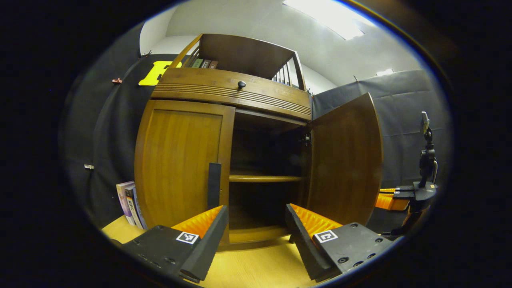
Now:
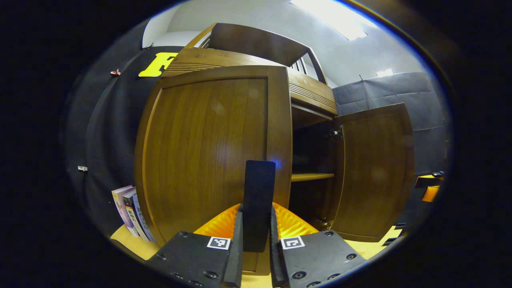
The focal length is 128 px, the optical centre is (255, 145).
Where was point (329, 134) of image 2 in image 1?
[302, 139]
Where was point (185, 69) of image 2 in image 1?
[168, 89]
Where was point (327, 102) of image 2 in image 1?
[300, 108]
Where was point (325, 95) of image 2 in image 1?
[299, 101]
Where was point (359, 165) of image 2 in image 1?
[326, 171]
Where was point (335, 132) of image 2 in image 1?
[306, 137]
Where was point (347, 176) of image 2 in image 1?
[315, 180]
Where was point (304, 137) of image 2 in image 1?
[283, 141]
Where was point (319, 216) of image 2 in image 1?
hidden
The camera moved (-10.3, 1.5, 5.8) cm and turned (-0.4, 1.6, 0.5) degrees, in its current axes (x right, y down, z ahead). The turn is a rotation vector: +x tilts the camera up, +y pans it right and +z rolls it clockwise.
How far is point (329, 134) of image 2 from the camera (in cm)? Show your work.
Match in image 1: (302, 139)
Lens distortion: too large to triangulate
Depth by eye ≈ 41.1 cm
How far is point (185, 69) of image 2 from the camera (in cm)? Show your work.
Match in image 1: (168, 89)
Lens distortion: too large to triangulate
Depth by eye ≈ 21.4 cm
